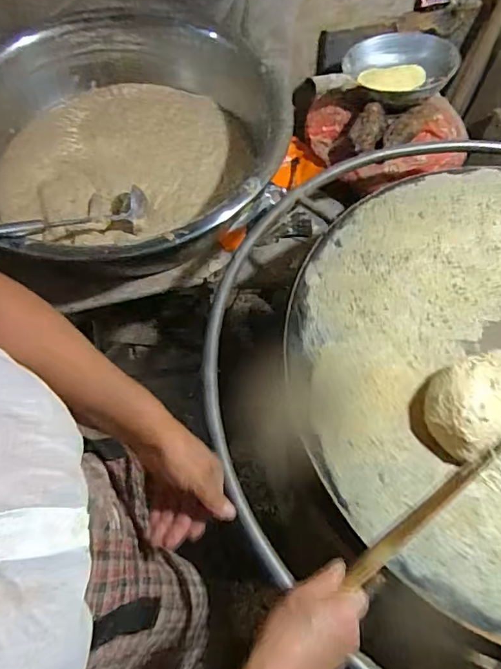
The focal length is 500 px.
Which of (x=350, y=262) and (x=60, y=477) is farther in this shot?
(x=350, y=262)

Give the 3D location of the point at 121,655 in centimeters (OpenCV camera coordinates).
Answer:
(-12.6, 32.0, 51.4)

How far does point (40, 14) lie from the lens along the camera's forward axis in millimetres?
1008

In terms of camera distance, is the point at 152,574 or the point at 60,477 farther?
the point at 152,574

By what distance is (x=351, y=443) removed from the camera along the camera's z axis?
0.55m

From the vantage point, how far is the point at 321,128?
1.01m

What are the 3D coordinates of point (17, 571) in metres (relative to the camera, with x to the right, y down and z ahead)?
(-0.127, 0.130, 0.285)

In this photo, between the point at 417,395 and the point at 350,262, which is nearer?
the point at 417,395

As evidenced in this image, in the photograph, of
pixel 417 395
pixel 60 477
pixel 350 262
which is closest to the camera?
pixel 60 477

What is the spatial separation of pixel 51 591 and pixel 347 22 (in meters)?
1.23

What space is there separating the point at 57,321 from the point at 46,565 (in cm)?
22.8

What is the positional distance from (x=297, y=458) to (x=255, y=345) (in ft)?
1.26

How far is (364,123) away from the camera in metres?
0.91

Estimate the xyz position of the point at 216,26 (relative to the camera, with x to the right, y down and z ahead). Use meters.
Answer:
(-0.065, -0.629, 1.011)

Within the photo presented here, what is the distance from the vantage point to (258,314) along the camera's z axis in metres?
1.63

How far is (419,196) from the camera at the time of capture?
0.72 metres

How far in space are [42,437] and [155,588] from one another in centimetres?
31.5

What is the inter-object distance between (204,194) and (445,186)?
45.4 centimetres

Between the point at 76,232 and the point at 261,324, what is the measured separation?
82.5 cm

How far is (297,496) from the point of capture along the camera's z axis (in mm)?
1363

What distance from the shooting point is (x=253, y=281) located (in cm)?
91.2

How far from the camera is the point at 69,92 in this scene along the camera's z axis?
1.04 meters

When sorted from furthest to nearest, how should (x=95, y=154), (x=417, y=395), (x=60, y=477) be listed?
(x=95, y=154)
(x=417, y=395)
(x=60, y=477)
